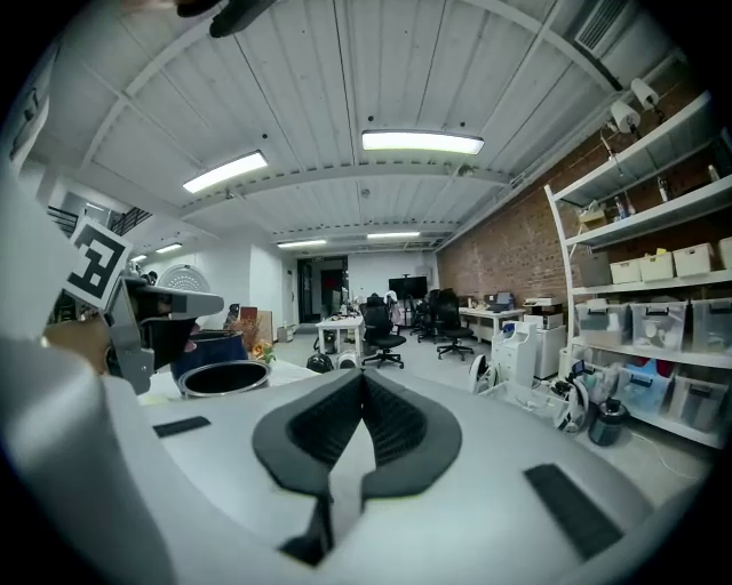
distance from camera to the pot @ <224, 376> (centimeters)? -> 38.9 cm
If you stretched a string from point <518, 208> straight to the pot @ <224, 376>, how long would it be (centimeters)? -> 356.4 cm
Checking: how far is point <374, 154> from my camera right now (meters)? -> 1.891 m
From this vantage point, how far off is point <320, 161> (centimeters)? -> 194.2 cm
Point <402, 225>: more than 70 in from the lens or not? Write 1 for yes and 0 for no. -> 1
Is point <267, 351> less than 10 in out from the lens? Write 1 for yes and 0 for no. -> 0
